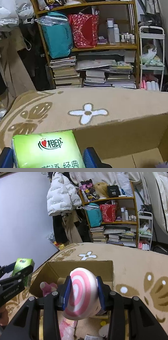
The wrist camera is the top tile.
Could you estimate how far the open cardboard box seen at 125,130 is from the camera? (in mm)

Estimated at 247 mm.

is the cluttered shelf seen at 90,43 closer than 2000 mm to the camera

yes

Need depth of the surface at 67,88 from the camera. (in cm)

Roughly 59.5 cm.

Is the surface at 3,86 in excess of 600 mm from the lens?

yes

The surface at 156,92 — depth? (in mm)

It's roughly 526 mm from the lens.

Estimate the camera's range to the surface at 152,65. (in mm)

Estimated at 1032 mm.

